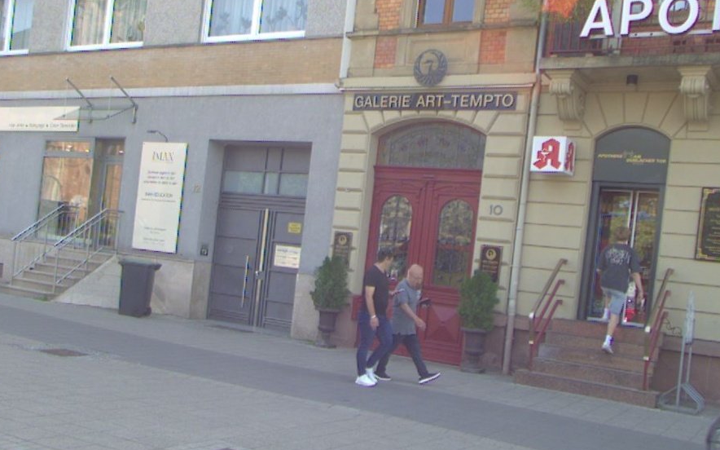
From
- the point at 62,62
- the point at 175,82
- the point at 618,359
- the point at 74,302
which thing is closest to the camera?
the point at 618,359

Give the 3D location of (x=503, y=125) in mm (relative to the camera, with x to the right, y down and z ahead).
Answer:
(2293, -1528, 13131)

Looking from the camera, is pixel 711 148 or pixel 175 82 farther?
pixel 175 82

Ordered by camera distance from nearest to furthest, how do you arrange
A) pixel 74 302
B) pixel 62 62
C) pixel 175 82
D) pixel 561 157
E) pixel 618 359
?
pixel 618 359
pixel 561 157
pixel 74 302
pixel 175 82
pixel 62 62

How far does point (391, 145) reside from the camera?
1448cm

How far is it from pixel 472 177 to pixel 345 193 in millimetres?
2291

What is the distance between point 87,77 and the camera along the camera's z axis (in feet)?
60.1

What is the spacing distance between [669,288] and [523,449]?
5.65m

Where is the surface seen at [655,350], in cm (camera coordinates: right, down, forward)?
(401, 166, 1104)

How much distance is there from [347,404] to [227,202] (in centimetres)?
908

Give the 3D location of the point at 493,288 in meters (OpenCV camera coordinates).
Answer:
(2.06, 0.96, 12.57)

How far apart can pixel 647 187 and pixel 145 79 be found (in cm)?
1061

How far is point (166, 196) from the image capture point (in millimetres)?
16784

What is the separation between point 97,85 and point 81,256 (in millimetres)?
3799

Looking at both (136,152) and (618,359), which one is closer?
(618,359)

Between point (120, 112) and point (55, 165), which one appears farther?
point (55, 165)

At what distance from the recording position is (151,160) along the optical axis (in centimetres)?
1706

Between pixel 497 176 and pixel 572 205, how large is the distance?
50.5 inches

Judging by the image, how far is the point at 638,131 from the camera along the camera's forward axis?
1240 centimetres

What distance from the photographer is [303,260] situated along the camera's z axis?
1501 cm

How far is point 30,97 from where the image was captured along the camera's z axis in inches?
757

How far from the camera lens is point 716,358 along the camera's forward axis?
1140cm

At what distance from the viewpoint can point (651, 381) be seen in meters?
10.8
